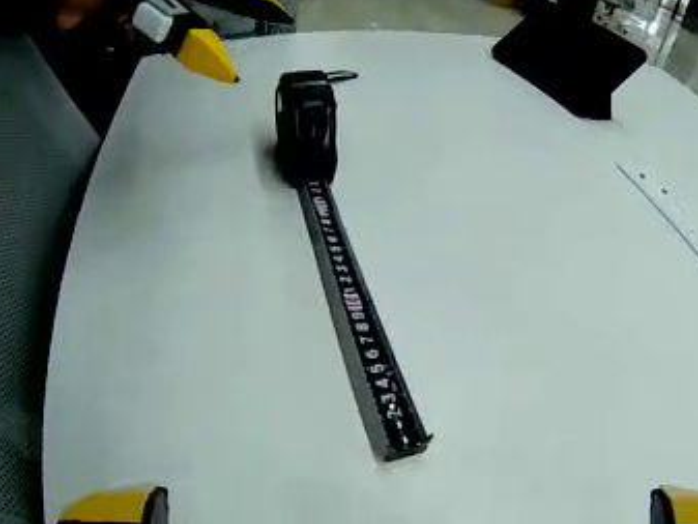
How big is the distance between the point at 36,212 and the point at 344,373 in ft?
0.996

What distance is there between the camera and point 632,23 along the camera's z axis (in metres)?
3.756

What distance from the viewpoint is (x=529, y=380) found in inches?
10.03

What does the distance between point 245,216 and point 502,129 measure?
312 millimetres

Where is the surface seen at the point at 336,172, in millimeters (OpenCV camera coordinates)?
(-12, -81, 393)

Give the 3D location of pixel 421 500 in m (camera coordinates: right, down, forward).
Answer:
(0.036, 0.124, 0.204)

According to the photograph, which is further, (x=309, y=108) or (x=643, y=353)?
(x=309, y=108)

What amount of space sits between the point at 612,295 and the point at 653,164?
290 mm

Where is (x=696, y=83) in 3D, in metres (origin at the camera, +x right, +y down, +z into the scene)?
(3.664, -2.033, 3.358)

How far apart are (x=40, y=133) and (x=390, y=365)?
0.396m

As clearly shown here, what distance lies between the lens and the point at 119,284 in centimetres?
29.5

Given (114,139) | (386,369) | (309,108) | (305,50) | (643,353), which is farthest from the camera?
(305,50)

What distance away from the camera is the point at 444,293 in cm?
30.1

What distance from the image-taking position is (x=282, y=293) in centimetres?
29.6

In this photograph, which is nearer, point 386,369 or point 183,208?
point 386,369

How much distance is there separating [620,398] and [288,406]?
21.6cm

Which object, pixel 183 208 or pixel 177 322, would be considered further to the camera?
pixel 183 208

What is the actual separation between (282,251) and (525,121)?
35.8 centimetres

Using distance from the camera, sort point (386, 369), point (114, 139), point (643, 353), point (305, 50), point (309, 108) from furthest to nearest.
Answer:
point (305, 50), point (114, 139), point (309, 108), point (643, 353), point (386, 369)

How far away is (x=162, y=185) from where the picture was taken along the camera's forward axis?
377mm

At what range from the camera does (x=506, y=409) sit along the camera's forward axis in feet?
0.789

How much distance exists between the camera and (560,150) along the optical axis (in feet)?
1.499

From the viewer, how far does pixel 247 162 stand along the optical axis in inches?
15.75
